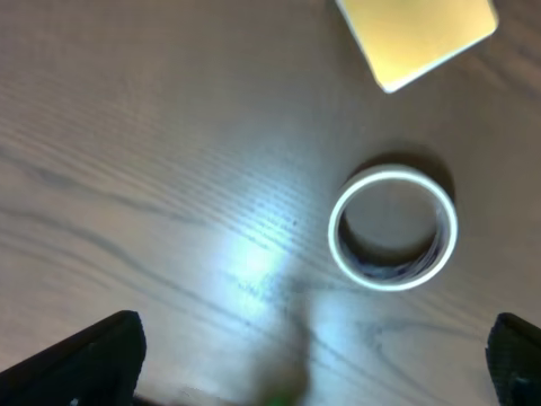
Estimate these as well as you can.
Operator: Along the approach axis, how far is the white tape roll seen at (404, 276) ahead of the jaws in centimeters?
Robot: 15.2 centimeters
Operator: left/right distance from the fingertips to the white tape roll
Use centimeters.
Robot: 6.9 centimeters to the right
